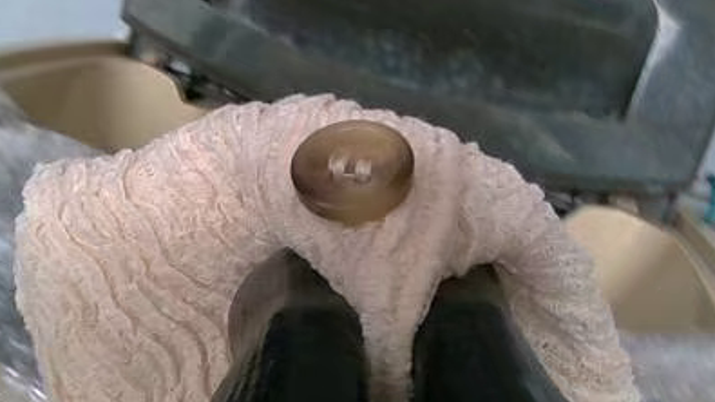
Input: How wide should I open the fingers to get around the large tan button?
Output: 0.014 m
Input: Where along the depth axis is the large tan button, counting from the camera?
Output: 0.083 m
